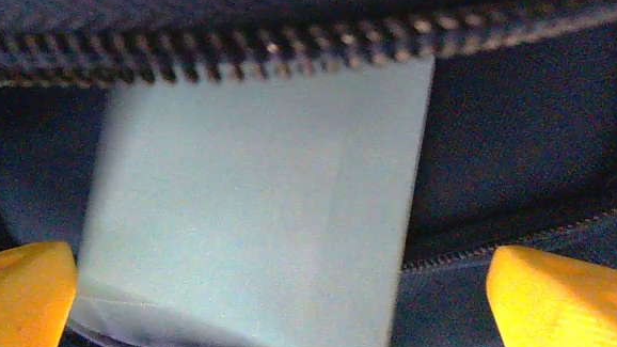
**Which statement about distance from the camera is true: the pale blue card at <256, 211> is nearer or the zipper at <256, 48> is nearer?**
The zipper is nearer.

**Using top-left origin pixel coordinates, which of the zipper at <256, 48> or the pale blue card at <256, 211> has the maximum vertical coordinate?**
The pale blue card.

